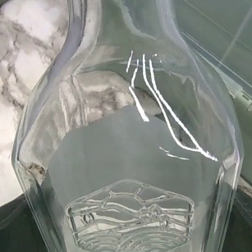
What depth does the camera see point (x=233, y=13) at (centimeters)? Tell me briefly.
The camera sees point (x=233, y=13) at a depth of 30.5cm.
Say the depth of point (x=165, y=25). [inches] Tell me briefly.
Measured from the camera, point (x=165, y=25) is 3.7in away.
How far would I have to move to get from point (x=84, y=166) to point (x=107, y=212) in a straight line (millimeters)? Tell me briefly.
Straight-line distance, point (x=84, y=166) to point (x=107, y=212): 16mm.
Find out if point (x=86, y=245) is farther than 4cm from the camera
Yes
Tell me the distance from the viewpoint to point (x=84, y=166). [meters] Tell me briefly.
In this image, the depth of point (x=84, y=166) is roughly 0.093m.
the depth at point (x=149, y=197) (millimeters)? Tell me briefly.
From where the picture was taken, point (x=149, y=197) is about 94mm away.
